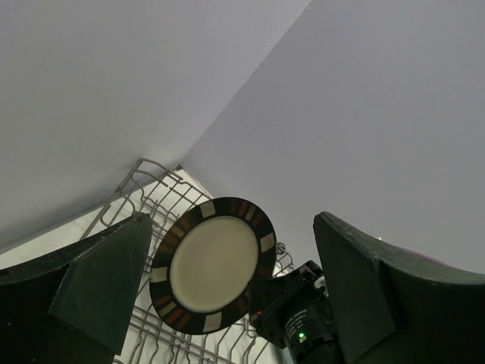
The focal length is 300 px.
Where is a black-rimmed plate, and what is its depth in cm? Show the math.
Position in the image: (221, 244)
Endpoints: (171, 326), (252, 203)
Size in pixels = sqrt((252 - 171)^2 + (326 - 203)^2) = 147 px
Actual size ≈ 21.9 cm
Depth = focal length * actual size / size in pixels = 300 * 21.9 / 147 = 44.7 cm
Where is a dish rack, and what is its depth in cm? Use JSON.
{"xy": [154, 189], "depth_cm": 68.1}
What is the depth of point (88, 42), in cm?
26.7
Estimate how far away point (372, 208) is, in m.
0.76
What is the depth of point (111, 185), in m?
0.57
